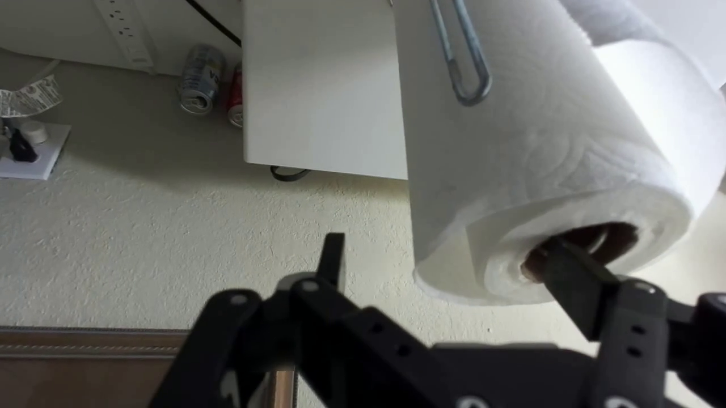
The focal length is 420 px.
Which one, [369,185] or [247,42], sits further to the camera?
[369,185]

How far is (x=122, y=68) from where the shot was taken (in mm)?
750

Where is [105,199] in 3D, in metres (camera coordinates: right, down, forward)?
(-0.376, -0.010, 0.602)

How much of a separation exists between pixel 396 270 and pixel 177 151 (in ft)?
1.316

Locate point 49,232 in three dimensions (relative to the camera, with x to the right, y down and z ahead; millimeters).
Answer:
(-423, 35, 557)

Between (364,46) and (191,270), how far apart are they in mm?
375

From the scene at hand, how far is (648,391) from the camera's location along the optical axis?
0.072 meters

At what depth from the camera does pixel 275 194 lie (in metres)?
0.666

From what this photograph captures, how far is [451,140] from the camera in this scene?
16.3cm

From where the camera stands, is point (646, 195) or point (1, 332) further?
point (1, 332)

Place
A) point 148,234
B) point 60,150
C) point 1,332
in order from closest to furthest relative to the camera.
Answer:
point 1,332 < point 148,234 < point 60,150

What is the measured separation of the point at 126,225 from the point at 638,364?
63.6 centimetres

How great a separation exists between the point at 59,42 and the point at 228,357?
83.6 centimetres

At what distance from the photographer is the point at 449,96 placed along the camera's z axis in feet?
0.558

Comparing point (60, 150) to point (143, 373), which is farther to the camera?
point (60, 150)

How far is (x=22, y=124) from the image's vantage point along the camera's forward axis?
23.00 inches

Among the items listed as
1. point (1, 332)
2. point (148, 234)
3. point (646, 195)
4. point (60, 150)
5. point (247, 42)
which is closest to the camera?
point (646, 195)

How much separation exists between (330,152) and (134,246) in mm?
304

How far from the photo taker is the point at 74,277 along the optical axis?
528 millimetres

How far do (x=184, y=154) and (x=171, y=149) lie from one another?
2.3 cm

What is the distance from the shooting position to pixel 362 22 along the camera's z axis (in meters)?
0.382

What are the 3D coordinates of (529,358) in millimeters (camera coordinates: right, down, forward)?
(36, 34, 92)

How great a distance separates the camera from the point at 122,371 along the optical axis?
473mm
